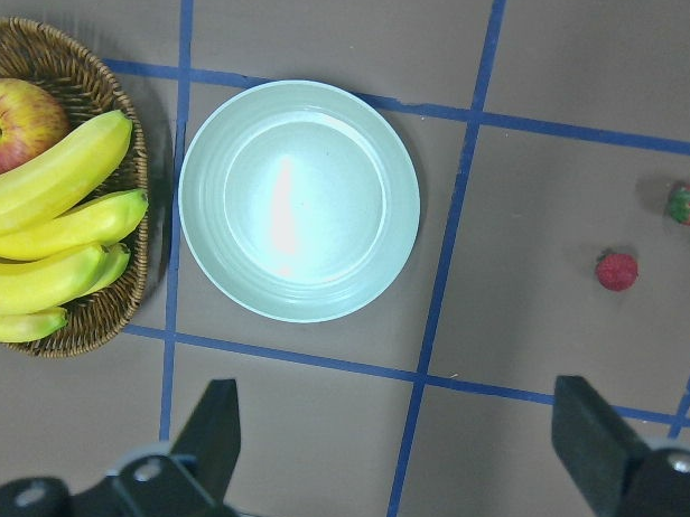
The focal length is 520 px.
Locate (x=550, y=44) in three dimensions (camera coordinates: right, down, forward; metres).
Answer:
(0.157, -0.164, 0.397)

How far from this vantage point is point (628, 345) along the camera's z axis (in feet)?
1.495

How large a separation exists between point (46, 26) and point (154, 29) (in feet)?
0.249

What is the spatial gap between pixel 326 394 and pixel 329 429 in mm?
38

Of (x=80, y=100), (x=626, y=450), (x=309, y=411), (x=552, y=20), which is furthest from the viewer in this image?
(x=309, y=411)

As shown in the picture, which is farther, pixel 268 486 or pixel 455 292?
pixel 268 486

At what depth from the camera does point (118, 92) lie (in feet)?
1.317

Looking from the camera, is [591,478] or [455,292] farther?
[455,292]

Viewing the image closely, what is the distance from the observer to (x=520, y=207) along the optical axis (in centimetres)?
43.3

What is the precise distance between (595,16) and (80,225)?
0.420 meters

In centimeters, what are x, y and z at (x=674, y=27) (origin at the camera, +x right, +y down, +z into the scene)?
(24.6, -17.3, 38.4)

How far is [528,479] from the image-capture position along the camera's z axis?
1.653 feet

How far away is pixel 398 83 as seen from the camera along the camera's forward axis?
0.416 m

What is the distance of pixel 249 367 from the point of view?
0.498 meters

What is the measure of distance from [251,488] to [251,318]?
0.188 metres

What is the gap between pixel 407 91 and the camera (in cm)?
41.7

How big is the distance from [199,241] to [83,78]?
0.514ft

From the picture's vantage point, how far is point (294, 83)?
39.9 centimetres

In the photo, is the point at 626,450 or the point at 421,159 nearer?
the point at 626,450

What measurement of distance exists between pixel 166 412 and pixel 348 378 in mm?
187

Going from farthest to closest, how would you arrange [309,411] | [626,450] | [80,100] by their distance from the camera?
[309,411] → [80,100] → [626,450]

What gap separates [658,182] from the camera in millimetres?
416

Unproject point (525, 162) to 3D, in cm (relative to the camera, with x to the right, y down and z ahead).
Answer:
(14.7, -7.8, 42.2)
